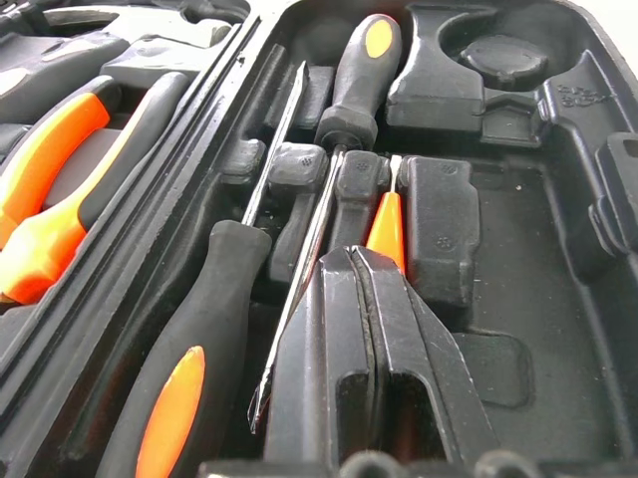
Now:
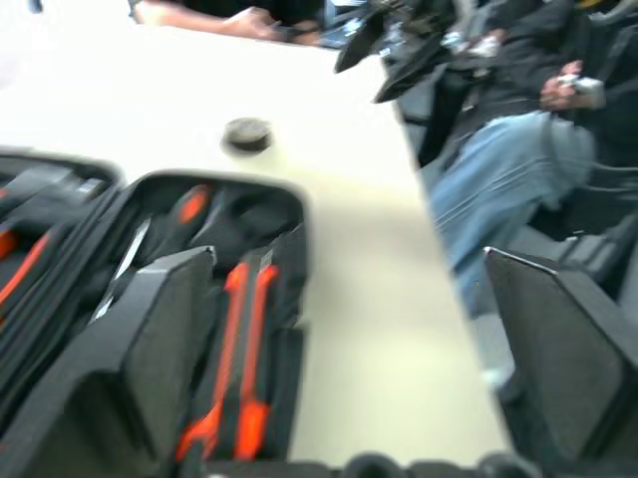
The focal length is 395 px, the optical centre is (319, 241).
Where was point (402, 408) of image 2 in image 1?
out of view
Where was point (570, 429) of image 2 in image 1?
on the gripper
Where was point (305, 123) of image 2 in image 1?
out of view
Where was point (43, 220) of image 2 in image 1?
[149, 73]
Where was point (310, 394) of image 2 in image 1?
out of view
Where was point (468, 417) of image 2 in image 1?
out of view
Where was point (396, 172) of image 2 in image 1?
out of view
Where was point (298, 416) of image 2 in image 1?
out of view
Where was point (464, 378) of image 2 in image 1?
out of view
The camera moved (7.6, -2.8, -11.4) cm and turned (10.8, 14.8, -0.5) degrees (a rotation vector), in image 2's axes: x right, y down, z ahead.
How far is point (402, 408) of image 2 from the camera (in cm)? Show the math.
Same point in image 1: out of view, so can't triangulate
Estimated depth ≈ 22.9 cm
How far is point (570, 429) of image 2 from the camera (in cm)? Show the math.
Same point in image 1: it moves with the camera, so can't triangulate
Estimated depth ≈ 6.9 cm
